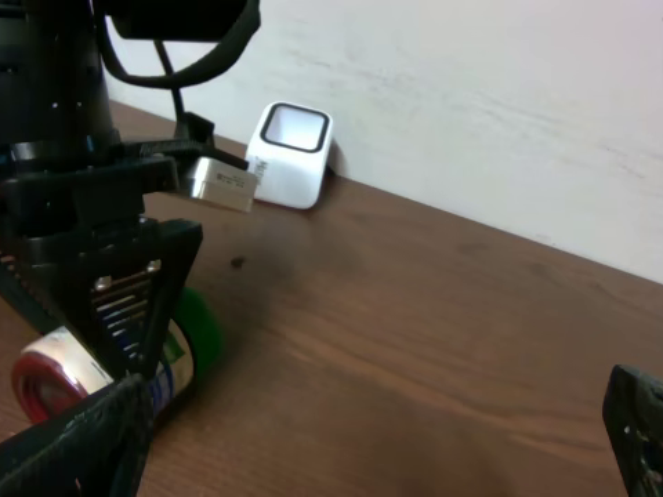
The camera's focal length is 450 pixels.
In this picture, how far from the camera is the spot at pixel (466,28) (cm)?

about 49.4 centimeters

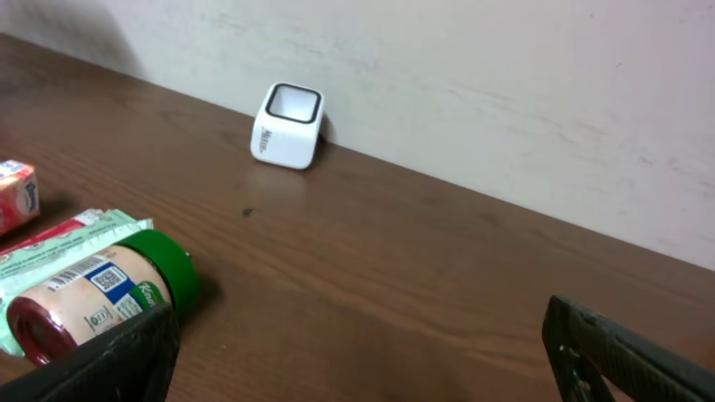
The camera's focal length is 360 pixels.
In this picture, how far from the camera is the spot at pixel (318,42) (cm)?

about 54.8 centimeters

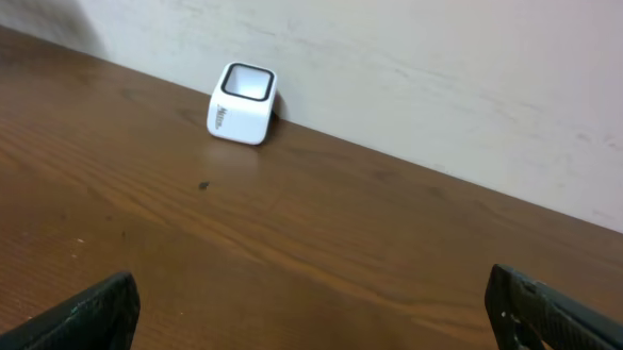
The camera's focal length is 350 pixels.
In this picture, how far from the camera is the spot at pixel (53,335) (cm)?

about 6.5 centimeters

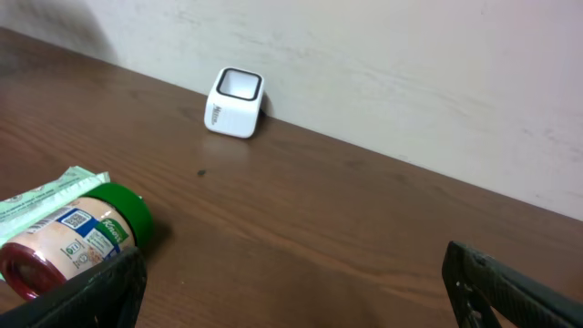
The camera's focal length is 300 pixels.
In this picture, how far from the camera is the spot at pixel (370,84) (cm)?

about 54.6 centimeters

